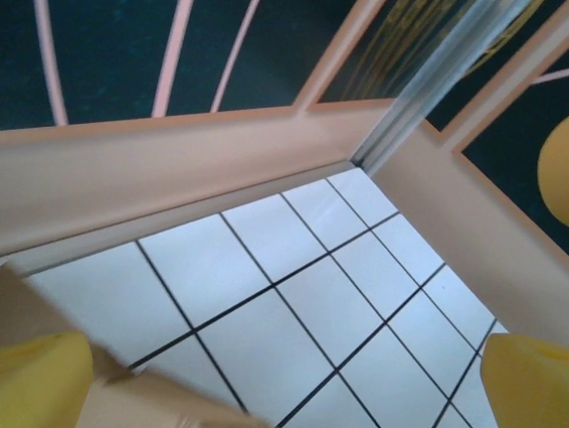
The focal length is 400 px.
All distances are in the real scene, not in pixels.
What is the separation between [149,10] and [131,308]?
0.218 m

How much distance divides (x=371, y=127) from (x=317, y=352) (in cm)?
38.7

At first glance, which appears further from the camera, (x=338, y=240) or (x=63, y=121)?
(x=338, y=240)

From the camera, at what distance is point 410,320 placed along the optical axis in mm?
471

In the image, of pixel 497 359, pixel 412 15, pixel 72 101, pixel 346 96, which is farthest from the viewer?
pixel 346 96

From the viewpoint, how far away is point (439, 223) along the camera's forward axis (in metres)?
0.645

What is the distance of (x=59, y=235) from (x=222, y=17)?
216 mm

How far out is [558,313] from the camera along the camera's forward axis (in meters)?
0.565

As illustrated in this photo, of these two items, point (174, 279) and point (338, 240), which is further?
point (338, 240)

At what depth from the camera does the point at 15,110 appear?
22.3 centimetres

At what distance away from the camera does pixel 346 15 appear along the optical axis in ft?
1.165

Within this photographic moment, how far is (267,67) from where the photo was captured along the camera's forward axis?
34.4 centimetres

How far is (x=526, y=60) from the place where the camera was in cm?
52.2

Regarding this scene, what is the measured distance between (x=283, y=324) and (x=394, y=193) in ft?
1.265

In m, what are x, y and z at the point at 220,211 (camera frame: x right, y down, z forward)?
(-0.070, -0.002, 0.433)

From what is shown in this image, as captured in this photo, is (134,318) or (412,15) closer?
(134,318)

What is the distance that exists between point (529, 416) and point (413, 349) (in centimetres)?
40.1

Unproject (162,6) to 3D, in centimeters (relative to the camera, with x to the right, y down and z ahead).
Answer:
(-7.2, -12.3, 23.1)

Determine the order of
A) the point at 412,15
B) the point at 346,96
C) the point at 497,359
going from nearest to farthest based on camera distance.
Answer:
the point at 497,359 → the point at 412,15 → the point at 346,96

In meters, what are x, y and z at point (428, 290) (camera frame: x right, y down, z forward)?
(0.190, 0.101, 0.526)

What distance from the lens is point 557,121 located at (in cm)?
51.7

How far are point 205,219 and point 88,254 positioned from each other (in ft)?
0.396

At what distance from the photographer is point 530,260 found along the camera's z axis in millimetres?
573
